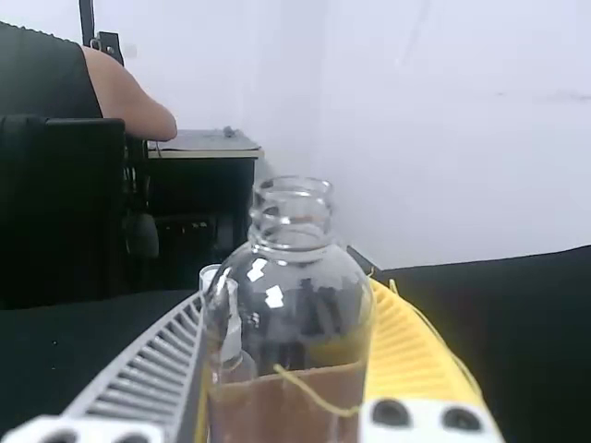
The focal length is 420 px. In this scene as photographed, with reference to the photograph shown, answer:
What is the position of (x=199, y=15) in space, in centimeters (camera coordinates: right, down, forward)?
(-36.4, -85.6, 179.8)

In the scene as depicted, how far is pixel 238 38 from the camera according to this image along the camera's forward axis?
1.815 m

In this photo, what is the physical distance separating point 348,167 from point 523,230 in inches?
25.73

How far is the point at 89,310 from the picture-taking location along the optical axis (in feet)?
1.355

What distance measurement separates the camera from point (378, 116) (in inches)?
46.09

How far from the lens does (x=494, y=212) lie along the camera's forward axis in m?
0.806

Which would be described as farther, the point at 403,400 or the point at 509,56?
the point at 509,56

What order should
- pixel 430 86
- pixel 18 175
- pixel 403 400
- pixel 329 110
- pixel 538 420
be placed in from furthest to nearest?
pixel 329 110 → pixel 430 86 → pixel 18 175 → pixel 538 420 → pixel 403 400

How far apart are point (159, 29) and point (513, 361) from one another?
1.871 m

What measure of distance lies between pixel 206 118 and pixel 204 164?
434 mm

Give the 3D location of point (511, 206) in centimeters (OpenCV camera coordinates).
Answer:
(41.5, -1.7, 77.2)

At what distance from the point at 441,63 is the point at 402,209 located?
0.361m

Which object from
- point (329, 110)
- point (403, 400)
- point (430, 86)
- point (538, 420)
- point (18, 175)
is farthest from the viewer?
point (329, 110)

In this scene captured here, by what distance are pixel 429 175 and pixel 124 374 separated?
0.972m

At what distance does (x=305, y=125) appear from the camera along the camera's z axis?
5.289 ft

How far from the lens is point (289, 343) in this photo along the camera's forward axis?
9.6cm

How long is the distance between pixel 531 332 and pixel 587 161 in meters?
0.367

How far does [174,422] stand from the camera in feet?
0.258

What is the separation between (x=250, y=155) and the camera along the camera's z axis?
1584 mm

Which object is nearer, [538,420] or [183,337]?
[183,337]

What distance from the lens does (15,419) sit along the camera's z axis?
28.0cm

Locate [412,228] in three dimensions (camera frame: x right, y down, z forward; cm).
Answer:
(32.1, 3.2, 105.2)

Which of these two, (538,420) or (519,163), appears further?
(519,163)
